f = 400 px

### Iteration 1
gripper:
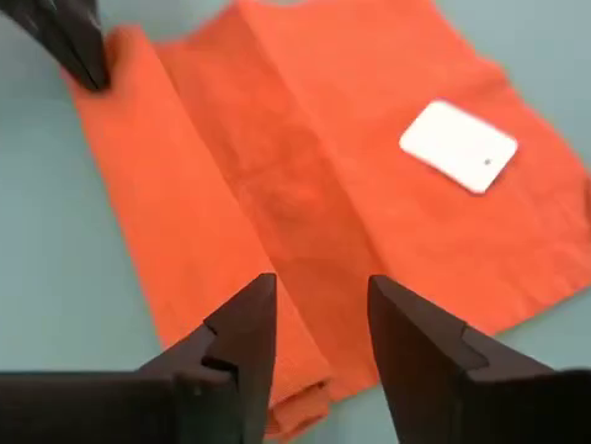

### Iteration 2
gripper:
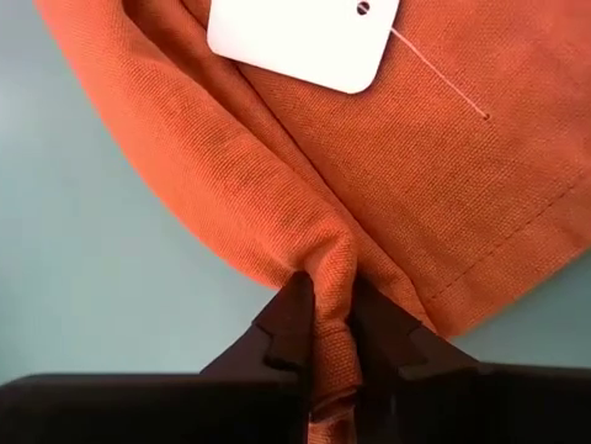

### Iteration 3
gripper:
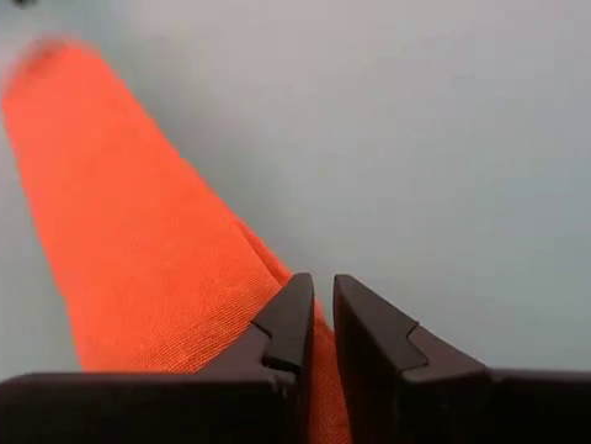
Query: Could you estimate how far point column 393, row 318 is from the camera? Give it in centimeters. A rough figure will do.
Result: Approx. 8 centimetres
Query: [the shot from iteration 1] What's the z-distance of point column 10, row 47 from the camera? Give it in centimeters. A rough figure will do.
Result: Approx. 27 centimetres
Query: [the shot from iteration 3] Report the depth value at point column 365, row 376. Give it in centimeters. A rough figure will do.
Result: Approx. 8 centimetres
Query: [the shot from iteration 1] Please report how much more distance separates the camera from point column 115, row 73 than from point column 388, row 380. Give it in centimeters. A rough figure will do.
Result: Approx. 16 centimetres
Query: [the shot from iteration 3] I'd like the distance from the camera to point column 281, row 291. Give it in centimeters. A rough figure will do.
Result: Approx. 9 centimetres
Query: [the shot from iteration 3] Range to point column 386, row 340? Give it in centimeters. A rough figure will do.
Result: Approx. 7 centimetres
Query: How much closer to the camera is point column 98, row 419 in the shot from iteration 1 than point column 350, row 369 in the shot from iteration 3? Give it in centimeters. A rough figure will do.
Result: 5 centimetres
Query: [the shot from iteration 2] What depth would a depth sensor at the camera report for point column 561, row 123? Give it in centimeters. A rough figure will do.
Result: Approx. 10 centimetres
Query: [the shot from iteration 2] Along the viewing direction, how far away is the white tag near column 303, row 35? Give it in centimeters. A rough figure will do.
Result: Approx. 12 centimetres
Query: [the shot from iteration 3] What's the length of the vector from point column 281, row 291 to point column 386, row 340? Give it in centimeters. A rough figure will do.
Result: Approx. 3 centimetres
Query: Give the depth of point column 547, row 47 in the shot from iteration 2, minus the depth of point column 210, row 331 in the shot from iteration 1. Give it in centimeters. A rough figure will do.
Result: 3 centimetres
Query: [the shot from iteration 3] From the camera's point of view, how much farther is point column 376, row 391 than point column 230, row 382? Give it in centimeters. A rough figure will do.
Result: Approx. 4 centimetres
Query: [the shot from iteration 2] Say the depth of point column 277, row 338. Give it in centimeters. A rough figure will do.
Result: Approx. 7 centimetres
